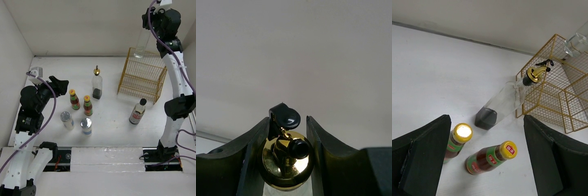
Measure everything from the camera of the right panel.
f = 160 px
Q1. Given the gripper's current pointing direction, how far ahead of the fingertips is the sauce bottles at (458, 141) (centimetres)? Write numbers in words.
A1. Three centimetres

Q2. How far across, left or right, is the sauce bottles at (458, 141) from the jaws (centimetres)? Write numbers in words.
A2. Left by five centimetres

